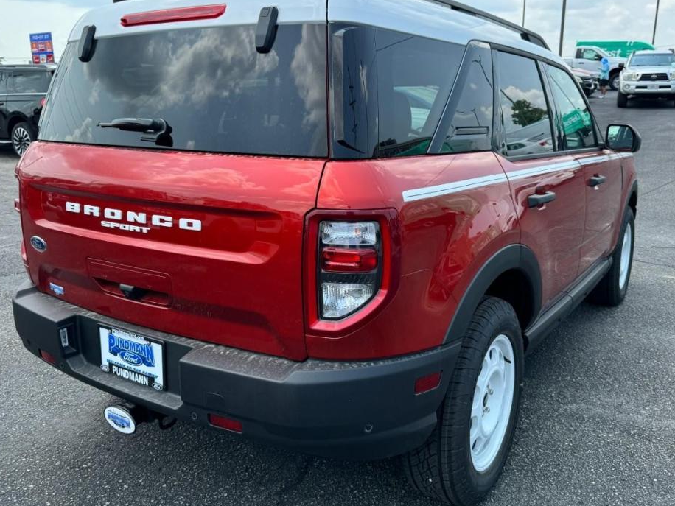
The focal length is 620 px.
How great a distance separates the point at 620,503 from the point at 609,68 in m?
31.3

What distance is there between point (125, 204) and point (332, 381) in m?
0.97

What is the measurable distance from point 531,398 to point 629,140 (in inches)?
75.0

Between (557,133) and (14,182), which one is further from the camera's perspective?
(14,182)

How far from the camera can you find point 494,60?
2.68 metres

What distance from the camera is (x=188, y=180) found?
2.04 meters

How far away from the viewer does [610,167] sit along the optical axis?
394cm

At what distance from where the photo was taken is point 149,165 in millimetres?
2174

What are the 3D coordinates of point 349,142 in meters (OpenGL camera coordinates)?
(0.04, 0.34, -1.90)

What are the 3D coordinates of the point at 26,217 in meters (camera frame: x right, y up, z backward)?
(-1.31, 0.15, -2.61)

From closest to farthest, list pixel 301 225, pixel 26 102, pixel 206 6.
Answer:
1. pixel 301 225
2. pixel 206 6
3. pixel 26 102

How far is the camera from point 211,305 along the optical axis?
6.84 ft

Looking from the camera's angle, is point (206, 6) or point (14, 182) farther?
point (14, 182)

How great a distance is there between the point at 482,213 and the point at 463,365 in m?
0.56

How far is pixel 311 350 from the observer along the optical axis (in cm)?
194

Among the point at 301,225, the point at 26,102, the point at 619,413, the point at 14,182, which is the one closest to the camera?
the point at 301,225

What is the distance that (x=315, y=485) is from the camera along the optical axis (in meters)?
2.60

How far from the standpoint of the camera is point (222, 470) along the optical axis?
270cm

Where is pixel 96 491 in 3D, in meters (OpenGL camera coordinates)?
(-0.98, -0.98, -2.55)

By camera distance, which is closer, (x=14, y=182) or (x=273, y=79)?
(x=273, y=79)

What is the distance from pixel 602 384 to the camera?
3.49m

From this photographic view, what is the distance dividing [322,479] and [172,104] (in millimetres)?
1645

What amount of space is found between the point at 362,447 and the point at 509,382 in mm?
961
